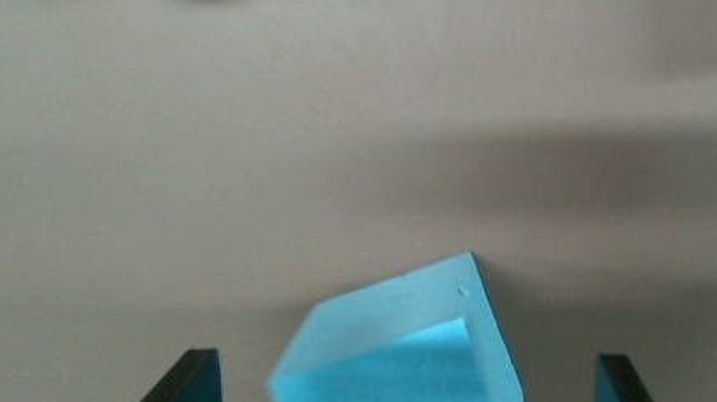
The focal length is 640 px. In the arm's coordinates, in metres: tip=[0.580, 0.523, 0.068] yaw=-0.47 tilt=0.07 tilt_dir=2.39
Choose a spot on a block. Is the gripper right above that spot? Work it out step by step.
Block: at (394, 387)
Going straight down, the gripper lands at: (422, 335)
Gap right in the image ≈ -0.009 m
Gap up in the image ≈ -0.016 m
Image right, in the arm's axes = (cos(yaw), sin(yaw)) = (cos(-0.47), sin(-0.47)) = (0.892, -0.453)
Image up, in the arm's axes = (-sin(yaw), cos(yaw)) = (0.453, 0.892)
Move = gap right * image right + gap up * image up = -0.009 * (0.892, -0.453) + (-0.016) * (0.453, 0.892) = (-0.015, -0.010) m
New position = tip + move = (0.580, 0.523) + (-0.015, -0.010) = (0.565, 0.513) m
Length of the move = sqrt((-0.015)^2 + (-0.010)^2) = 0.018 m
Lined up (within 0.02 m)? 0.018 < 0.02, so yes
